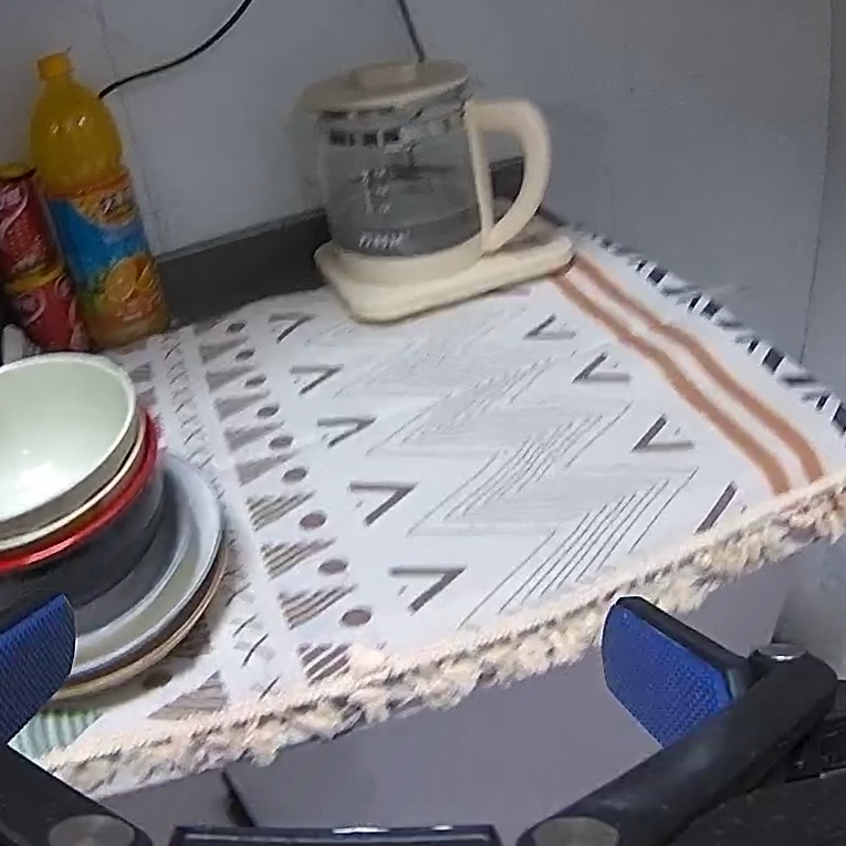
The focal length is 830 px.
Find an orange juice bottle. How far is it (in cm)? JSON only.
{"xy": [75, 144], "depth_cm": 66.0}
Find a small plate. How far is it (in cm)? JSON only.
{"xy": [143, 608], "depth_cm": 43.6}
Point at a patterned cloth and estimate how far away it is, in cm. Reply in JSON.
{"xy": [444, 493], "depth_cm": 53.7}
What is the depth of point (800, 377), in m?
0.563
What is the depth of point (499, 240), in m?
0.729
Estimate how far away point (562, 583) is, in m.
0.462
